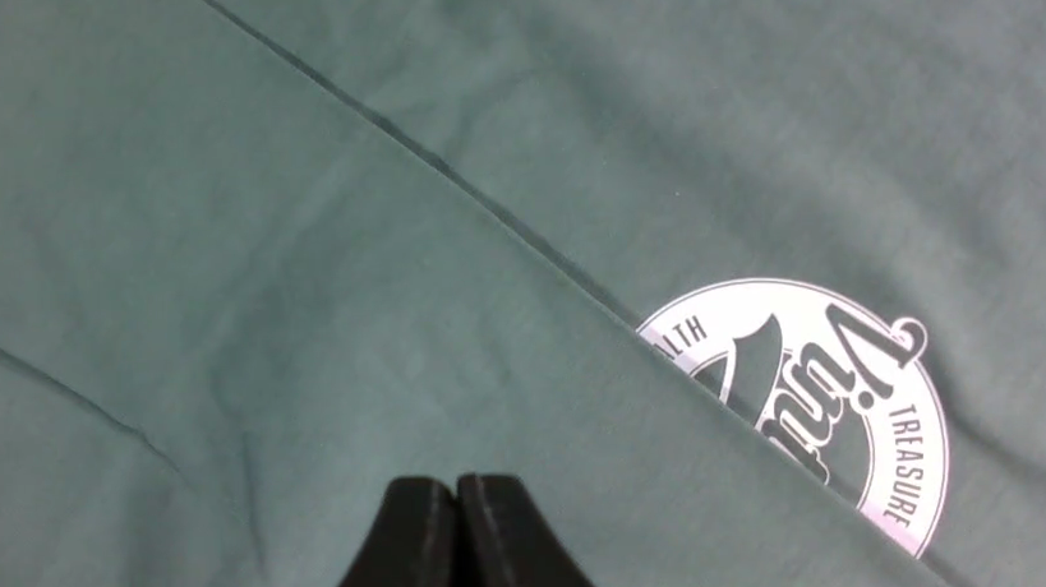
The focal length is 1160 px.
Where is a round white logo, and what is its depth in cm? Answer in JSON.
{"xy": [809, 365], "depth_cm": 28.4}
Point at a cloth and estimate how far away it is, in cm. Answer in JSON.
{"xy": [184, 126], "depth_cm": 31.3}
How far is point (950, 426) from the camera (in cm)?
27.8
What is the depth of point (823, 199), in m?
0.29
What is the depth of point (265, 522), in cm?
29.6
